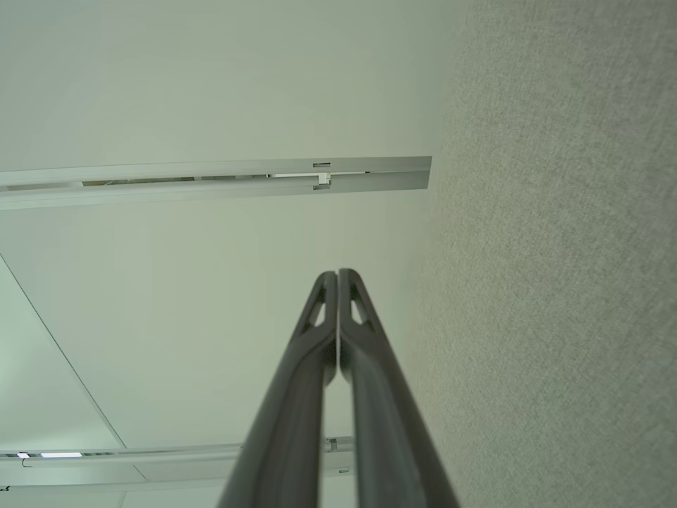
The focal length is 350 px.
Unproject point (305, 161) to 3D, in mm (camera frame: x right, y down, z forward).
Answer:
(-68, -187, 700)

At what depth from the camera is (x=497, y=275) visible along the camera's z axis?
0.245 meters

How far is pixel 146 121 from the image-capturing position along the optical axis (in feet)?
2.066

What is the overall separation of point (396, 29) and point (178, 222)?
564 millimetres

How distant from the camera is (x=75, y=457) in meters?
1.167

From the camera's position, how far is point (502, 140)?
0.234 meters

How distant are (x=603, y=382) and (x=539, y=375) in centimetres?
4.6

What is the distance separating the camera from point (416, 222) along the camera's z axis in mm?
795

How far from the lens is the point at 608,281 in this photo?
15.6cm

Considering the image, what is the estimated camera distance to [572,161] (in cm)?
17.3

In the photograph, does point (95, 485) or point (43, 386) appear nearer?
point (43, 386)

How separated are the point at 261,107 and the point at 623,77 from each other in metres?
0.592

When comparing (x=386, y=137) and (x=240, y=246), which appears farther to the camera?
(x=240, y=246)

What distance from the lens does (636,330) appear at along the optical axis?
0.473 ft

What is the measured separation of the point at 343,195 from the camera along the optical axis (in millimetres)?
748

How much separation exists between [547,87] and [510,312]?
0.135m

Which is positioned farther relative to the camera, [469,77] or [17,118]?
[17,118]

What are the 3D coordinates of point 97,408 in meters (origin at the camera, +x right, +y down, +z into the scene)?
(-0.742, 0.476, 1.031)

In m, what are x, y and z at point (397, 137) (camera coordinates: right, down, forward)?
(0.115, -0.228, 0.686)

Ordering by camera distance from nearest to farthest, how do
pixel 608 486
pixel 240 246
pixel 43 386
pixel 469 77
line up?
1. pixel 608 486
2. pixel 469 77
3. pixel 240 246
4. pixel 43 386

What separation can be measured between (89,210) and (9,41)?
31.4 centimetres

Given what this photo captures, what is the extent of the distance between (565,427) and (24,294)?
105.6 cm

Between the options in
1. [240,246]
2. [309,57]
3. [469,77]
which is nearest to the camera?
[469,77]
